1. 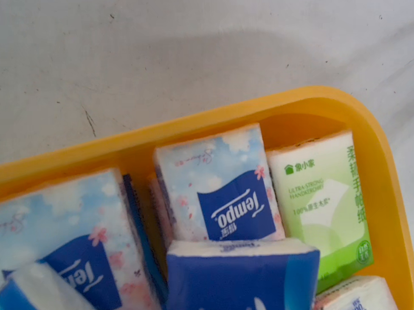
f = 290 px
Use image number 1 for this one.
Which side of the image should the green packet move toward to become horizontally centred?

Left.

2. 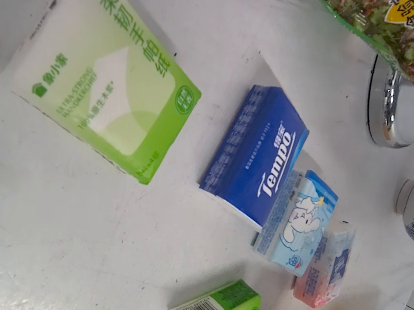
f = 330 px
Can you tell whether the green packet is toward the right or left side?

Left.

